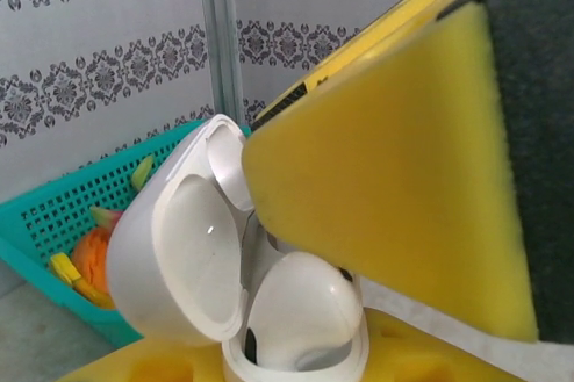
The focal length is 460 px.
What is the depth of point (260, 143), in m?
0.065
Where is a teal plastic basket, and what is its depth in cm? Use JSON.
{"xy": [41, 224], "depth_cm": 53.5}
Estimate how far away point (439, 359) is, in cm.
6.8
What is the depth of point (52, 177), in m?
0.559
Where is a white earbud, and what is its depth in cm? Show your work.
Location: (307, 305)
Edge pixels: (256, 295), (349, 342)
Apparent size = sqrt((349 - 256)**2 + (342 - 295)**2) = 104 px
Physical size ~ 1.4 cm
Depth = focal length * physical size / apparent size = 460 * 1.4 / 104 = 6.2 cm
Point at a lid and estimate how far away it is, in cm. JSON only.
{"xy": [174, 243], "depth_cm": 5.9}
